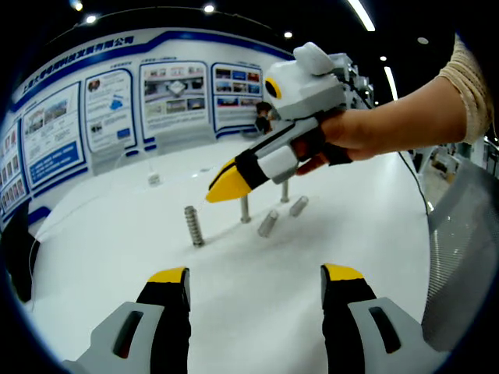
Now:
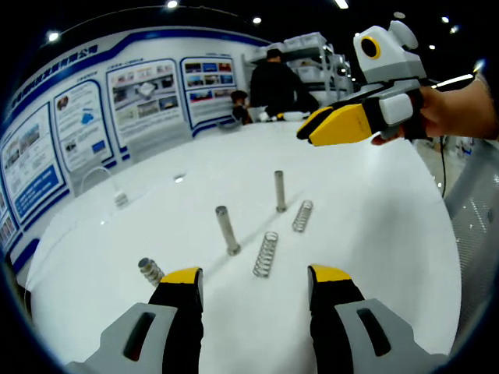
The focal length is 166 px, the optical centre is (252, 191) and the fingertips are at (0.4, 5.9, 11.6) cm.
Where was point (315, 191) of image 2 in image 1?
[313, 192]
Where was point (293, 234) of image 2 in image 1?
[289, 217]
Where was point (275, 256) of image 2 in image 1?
[274, 227]
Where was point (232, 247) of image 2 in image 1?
[245, 217]
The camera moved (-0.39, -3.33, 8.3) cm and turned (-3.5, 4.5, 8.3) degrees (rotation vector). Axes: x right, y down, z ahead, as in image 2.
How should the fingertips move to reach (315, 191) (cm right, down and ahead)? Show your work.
In image 1: (313, 192)
Lens distortion: small
Corrected for the turn = (313, 192) rotated by (3.5, -4.5, -8.3) degrees = (298, 174)
Parallax in x = 298 − 315 = -17 px
Pixels from centre = 298 − 252 = 46 px
Depth = (focal length × move right − pixels from centre × move ahead) / parallax = (166 × (-0.39) − 46 × 8.3) / (-17) = (-64.74 − 381.8) / (-17) = -446.54 / (-17) = 26.3 cm
Right of the camera ≈ 10.5 cm
Down from the camera ≈ 0.0 cm
From the fingertips = (right, down, depth) − fingertips = (10.5, 0.0, 26.3) − (0.4, 5.9, 11.6) = (10.1, -5.9, 14.7) cm
Between the fingers? no
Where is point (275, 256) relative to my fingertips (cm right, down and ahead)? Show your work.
In image 1: (274, 227)
Lens distortion: too large to triangulate
Depth ≈ 16.2 cm
Right of the camera ≈ 2.4 cm
Down from the camera ≈ 6.8 cm
From the fingertips = (right, down, depth) − fingertips = (2.4, 6.8, 16.2) − (0.4, 5.9, 11.6) = (2.0, 0.9, 4.6) cm
Between the fingers? no
